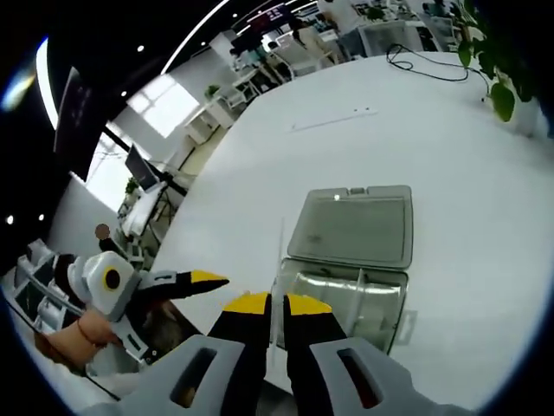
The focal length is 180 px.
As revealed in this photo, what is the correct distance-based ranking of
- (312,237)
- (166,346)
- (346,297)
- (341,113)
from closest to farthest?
(346,297) → (312,237) → (341,113) → (166,346)

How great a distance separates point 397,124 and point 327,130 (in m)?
0.177

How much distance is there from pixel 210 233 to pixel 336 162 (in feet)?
1.147

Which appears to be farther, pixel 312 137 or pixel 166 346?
pixel 166 346

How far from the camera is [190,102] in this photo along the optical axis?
412.1 cm

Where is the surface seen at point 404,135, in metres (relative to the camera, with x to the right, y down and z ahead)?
(0.250, -0.151, 0.275)

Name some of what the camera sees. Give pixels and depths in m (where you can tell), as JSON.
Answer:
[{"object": "box", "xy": [346, 299], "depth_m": 0.203}, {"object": "divider", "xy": [279, 251]}]

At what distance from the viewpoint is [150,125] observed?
11.395 ft

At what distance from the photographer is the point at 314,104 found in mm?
537

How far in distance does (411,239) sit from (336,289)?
11.5 cm

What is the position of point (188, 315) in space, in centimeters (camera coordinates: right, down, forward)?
(-21.0, 24.2, 34.2)

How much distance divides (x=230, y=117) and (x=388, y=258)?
3.886 m

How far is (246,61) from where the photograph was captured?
9.366 feet

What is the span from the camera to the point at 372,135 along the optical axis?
32.2 cm

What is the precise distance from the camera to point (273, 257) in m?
0.306

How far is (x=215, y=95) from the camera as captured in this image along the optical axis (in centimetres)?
312.1

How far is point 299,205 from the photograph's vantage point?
33.6 cm

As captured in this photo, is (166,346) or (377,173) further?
(166,346)
